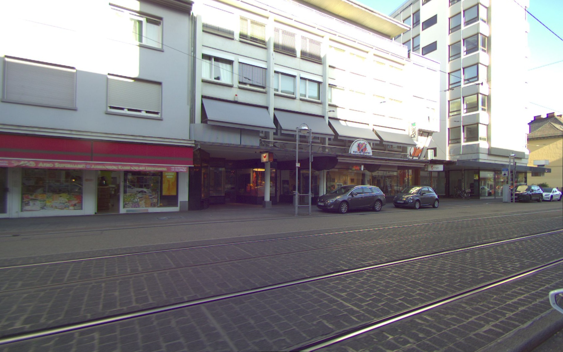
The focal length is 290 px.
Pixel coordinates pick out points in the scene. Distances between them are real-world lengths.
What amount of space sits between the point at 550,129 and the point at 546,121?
14130 millimetres

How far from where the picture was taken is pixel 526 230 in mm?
9084

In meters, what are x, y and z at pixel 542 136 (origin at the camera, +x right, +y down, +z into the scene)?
(40.99, -6.38, 45.65)

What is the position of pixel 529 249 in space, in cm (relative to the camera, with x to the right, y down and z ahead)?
(549, 153, 646)

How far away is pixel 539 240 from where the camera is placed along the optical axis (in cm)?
740

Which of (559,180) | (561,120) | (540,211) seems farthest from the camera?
(561,120)

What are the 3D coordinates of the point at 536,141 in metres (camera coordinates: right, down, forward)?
(40.77, -5.72, 46.58)

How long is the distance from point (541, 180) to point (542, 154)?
13.1 ft

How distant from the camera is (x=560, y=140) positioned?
4442 centimetres

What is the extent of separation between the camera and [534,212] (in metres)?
14.8

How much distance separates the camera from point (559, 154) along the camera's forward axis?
44.5 meters

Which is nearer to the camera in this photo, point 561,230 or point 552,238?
point 552,238

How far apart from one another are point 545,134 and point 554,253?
2099 inches

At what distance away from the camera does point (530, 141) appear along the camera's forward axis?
1861 inches

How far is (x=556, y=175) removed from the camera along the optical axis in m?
44.8

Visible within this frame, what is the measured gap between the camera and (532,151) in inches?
1848

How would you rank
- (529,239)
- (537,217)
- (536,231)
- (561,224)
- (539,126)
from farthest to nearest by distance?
(539,126) → (537,217) → (561,224) → (536,231) → (529,239)

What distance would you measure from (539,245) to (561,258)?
139 centimetres

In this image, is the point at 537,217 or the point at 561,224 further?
the point at 537,217

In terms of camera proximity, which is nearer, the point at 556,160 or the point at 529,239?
the point at 529,239

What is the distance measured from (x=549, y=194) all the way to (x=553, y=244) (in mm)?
32729

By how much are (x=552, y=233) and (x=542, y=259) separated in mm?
4073

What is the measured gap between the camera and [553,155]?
148 feet
